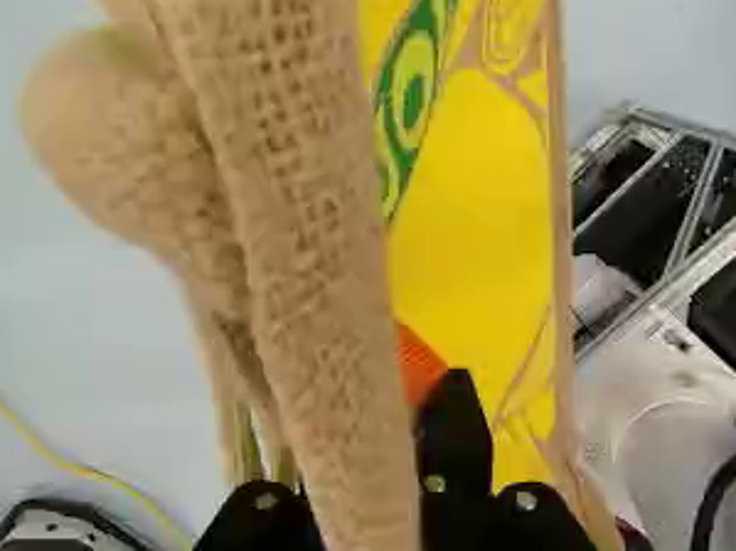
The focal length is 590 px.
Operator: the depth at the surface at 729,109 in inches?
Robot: Roughly 38.4 inches from the viewpoint.
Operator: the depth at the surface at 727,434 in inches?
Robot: Roughly 20.1 inches from the viewpoint.
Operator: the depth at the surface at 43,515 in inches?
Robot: Roughly 53.8 inches from the viewpoint.
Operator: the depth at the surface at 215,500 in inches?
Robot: Roughly 54.8 inches from the viewpoint.
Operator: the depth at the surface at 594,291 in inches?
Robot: Roughly 26.1 inches from the viewpoint.
